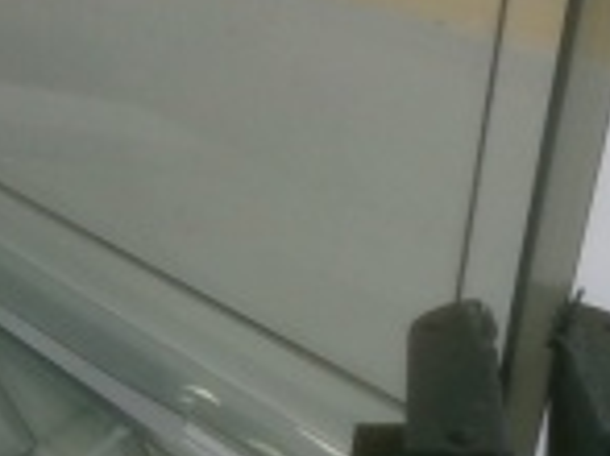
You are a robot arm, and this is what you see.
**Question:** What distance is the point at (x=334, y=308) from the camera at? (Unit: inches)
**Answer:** 5.0 inches from the camera.

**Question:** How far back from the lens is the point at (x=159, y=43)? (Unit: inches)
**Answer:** Somewhere near 5.4 inches.

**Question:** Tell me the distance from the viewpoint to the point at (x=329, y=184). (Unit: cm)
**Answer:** Estimated at 11.9 centimetres.

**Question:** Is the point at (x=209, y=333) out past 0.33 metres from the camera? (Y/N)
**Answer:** N

